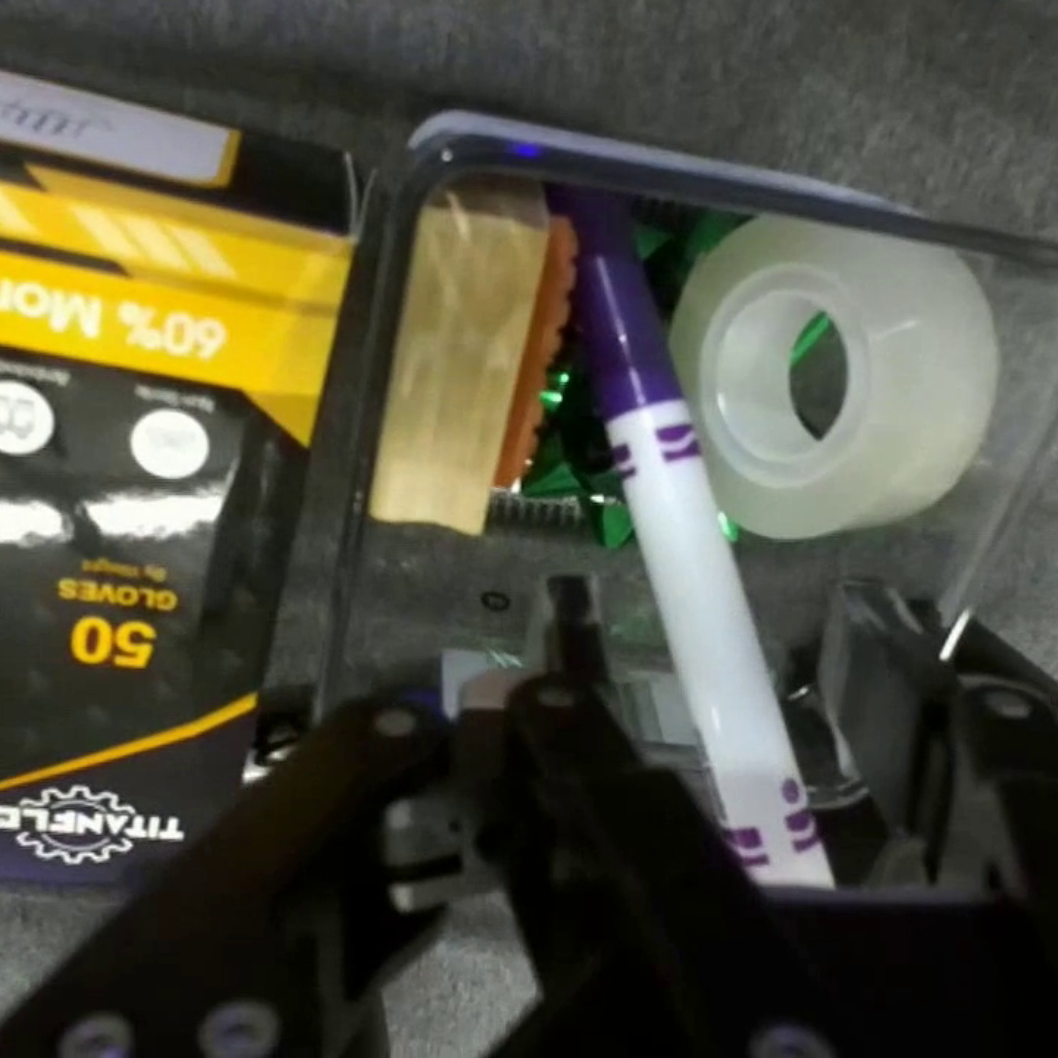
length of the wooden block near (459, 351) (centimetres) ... 5.4
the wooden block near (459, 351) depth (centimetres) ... 16.3
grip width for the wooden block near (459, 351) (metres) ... 0.019
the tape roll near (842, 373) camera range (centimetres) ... 17.8
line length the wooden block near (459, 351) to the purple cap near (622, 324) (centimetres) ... 3.4
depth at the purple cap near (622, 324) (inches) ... 7.2
